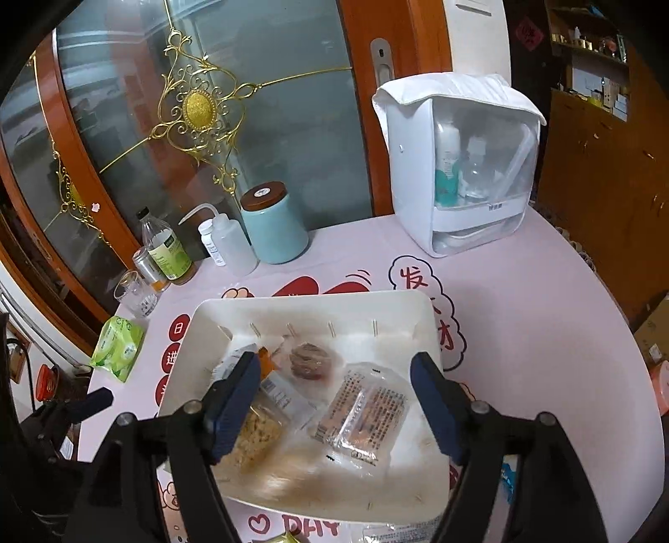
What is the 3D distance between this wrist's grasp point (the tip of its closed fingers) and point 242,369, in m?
0.052

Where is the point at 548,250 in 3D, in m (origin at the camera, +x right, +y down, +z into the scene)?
(0.434, -0.075, 0.382)

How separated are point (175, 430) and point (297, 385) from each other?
0.874ft

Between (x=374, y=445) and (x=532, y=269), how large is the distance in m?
0.400

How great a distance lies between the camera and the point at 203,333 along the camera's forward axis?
32.6 cm

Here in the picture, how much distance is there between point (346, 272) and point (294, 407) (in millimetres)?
241

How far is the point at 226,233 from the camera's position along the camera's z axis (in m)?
0.418

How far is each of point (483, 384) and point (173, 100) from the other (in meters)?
0.682

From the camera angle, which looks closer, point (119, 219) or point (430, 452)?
point (430, 452)

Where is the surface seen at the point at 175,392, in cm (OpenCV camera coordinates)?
(-20.0, 13.1, 25.5)

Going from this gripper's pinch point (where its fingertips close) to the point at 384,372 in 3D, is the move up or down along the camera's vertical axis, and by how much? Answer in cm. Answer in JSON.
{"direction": "down", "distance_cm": 6.3}

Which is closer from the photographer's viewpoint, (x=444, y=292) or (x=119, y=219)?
(x=444, y=292)

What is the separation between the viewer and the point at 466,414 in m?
0.066

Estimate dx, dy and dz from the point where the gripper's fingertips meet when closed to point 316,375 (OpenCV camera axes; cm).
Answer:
(-2.6, 7.7, 19.0)

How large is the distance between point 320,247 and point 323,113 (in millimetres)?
265

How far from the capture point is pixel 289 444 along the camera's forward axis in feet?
0.861

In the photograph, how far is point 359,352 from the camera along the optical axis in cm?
33.4

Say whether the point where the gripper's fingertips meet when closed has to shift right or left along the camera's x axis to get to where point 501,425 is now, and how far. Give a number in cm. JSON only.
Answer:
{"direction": "right", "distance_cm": 5.0}

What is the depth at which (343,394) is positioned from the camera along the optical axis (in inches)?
10.18

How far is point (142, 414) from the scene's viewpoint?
0.306m

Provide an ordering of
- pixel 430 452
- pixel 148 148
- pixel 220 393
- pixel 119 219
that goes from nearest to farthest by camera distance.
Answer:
pixel 220 393 < pixel 430 452 < pixel 148 148 < pixel 119 219

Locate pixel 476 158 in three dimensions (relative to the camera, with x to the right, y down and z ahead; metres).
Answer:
(0.211, -0.193, 0.304)

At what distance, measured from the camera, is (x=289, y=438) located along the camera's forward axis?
267 mm

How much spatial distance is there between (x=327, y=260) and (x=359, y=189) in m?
0.189

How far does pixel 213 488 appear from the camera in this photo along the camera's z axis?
0.138 ft

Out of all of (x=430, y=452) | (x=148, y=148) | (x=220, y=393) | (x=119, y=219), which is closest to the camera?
(x=220, y=393)

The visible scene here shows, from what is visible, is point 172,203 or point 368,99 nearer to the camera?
point 368,99
